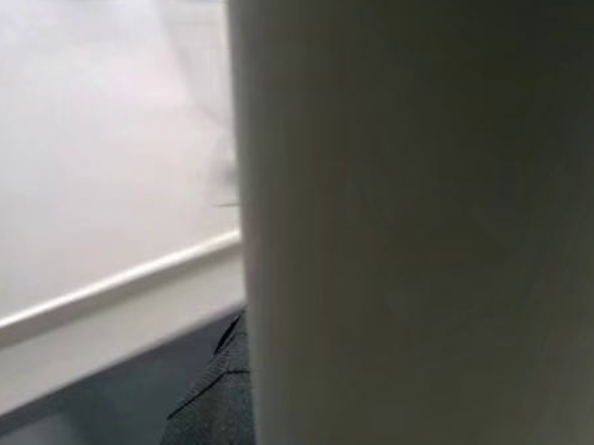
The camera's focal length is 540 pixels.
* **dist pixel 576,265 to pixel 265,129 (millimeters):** 42
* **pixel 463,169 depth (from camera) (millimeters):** 62
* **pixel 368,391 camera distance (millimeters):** 74
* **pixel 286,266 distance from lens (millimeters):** 74
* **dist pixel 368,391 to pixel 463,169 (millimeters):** 34
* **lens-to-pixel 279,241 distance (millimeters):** 74
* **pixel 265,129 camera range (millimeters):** 72
